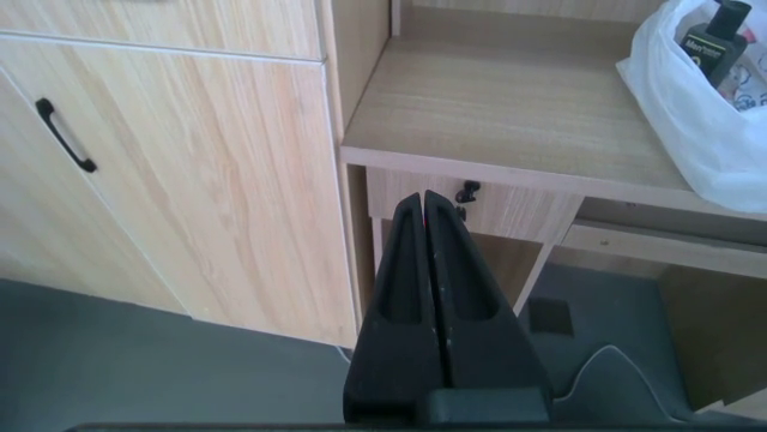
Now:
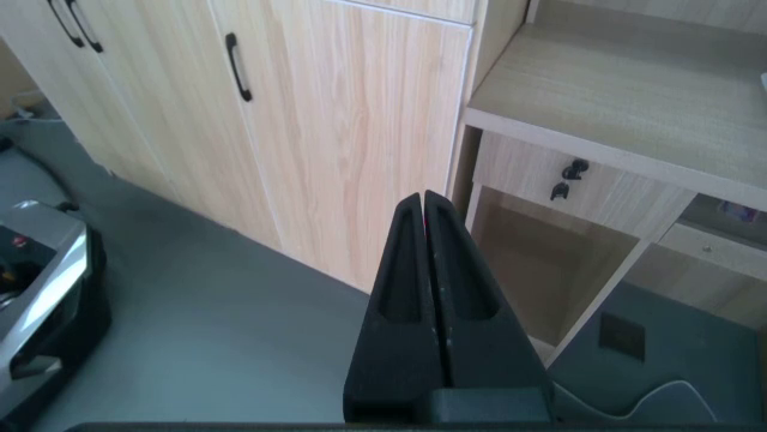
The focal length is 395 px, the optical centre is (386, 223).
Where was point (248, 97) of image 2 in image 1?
[91, 167]
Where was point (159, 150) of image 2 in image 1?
[3, 236]
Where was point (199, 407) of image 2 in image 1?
out of view
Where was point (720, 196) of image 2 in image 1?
[606, 196]
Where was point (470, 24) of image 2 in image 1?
[320, 60]
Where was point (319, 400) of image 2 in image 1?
out of view
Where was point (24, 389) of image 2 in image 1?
out of view
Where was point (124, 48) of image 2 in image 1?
out of view
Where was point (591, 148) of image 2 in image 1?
[478, 169]
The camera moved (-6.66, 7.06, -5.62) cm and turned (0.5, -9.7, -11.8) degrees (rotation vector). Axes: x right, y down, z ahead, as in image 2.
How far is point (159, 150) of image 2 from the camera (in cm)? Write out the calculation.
Same point in image 1: (3, 236)
Lens distortion: small
Corrected for the turn = (3, 236) rotated by (-0.5, 9.7, 11.8) degrees = (119, 175)
Disparity in x = 119 - 159 = -40 px
Pixels from centre = 119 - 386 = -267 px
Depth = (focal length * move right - pixels from centre * move ahead) / disparity = (395 * (-6.66) - (-267) * (-5.62)) / (-40) = (-2630.7 - 1500.54) / (-40) = -4131.24 / (-40) = 103.3 cm
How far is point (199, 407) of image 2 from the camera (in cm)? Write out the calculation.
Same point in image 1: out of view, so can't triangulate
Estimated depth ≈ 90.9 cm
